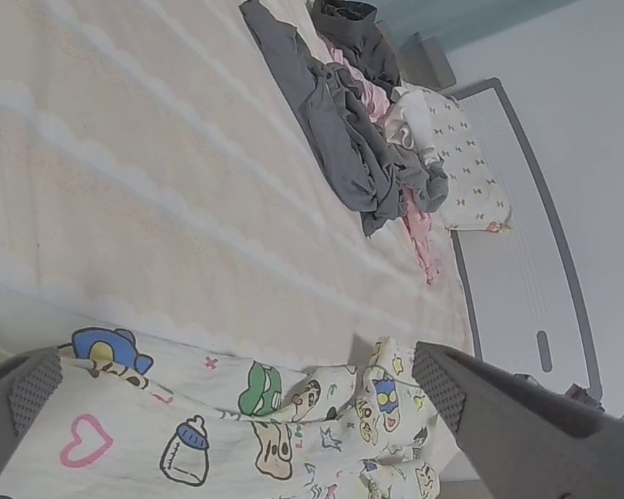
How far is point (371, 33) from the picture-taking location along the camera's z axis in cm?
64.2

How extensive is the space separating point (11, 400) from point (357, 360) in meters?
0.38

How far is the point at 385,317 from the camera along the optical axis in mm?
540

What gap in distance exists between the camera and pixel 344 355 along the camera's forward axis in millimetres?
387

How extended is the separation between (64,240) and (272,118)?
267 mm

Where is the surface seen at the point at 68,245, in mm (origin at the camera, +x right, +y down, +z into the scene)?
(-109, 2, 148)

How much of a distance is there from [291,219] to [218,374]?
6.70 inches

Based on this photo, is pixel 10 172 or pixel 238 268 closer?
pixel 10 172

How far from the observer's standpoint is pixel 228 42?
32.0 centimetres

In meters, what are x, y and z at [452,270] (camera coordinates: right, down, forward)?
(0.466, 0.079, 1.257)

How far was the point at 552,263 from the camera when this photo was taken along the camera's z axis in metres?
1.41

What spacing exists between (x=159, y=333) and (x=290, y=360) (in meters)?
0.13

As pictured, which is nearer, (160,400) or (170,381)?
(160,400)

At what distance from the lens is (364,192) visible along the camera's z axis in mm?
505

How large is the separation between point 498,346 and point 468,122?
100.6 cm

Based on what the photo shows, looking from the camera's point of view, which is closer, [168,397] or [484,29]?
[168,397]

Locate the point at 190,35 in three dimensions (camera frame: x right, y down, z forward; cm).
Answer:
(-9.8, -17.8, 26.7)

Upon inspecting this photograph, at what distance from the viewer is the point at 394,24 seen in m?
1.68

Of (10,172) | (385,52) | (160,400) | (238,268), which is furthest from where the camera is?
(385,52)

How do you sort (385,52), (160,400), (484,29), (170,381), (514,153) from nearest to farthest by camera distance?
(160,400), (170,381), (385,52), (514,153), (484,29)

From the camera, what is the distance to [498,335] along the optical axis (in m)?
1.44

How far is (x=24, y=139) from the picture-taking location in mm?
130

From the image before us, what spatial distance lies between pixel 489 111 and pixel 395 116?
1.26 metres
